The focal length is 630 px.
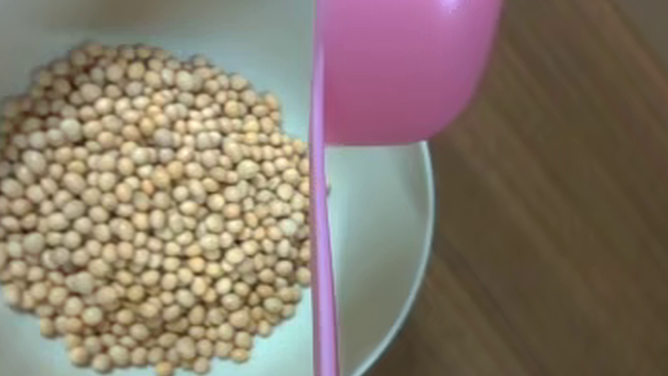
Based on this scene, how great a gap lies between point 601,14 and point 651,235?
152mm

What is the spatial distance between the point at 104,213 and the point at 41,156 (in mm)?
30

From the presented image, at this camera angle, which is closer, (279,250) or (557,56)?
(279,250)

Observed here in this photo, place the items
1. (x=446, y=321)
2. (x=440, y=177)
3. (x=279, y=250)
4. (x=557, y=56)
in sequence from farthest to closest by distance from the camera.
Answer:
(x=557, y=56)
(x=440, y=177)
(x=446, y=321)
(x=279, y=250)

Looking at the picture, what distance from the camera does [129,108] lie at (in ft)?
0.764

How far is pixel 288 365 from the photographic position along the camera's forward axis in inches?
8.69

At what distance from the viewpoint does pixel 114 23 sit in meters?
0.238

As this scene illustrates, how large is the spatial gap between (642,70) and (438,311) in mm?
232

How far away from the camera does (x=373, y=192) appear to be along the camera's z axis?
0.780ft

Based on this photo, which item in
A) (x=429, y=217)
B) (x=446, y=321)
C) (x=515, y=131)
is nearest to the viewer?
(x=429, y=217)

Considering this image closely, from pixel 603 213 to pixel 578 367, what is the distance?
0.096 metres

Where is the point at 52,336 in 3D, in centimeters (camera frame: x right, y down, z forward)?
(-9.9, 5.3, 21.7)

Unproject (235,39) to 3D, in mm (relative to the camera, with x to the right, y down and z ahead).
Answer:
(-38, -57, 248)

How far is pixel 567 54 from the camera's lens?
400 millimetres

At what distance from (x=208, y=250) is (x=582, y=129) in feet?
0.856

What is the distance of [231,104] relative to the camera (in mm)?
253

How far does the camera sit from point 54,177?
0.724 feet

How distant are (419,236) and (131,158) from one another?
106mm

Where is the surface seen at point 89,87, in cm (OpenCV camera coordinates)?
(-9.0, -3.7, 23.3)

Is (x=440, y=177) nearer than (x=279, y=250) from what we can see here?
No

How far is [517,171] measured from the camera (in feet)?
1.181

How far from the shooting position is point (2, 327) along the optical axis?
7.78 inches
